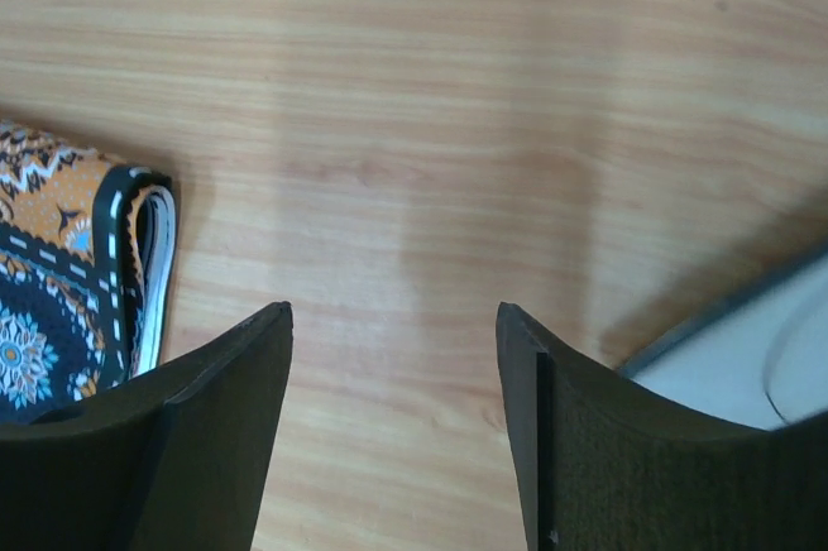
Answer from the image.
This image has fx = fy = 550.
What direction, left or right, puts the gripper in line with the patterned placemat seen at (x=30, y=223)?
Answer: Going by the photo, left.
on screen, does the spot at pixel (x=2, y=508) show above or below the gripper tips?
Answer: In the frame, the spot at pixel (x=2, y=508) is below the gripper tips.
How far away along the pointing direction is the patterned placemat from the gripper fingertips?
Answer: Close to 0.060 m.
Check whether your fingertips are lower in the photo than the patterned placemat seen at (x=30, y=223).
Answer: Yes.
